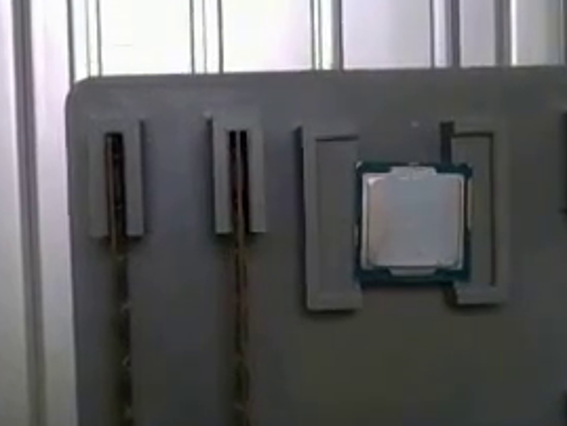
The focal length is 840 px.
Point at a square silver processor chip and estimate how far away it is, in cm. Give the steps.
Location: (414, 205)
Edge pixels: (413, 165), (413, 275)
Apparent span = 275 - 165 = 110 px
Real span ≈ 3.3 cm
Distance = focal length · real span / apparent span = 840 · 3.3 / 110 = 25.2 cm
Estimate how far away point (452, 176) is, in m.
0.253
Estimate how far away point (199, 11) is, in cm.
26.7
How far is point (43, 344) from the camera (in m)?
0.270
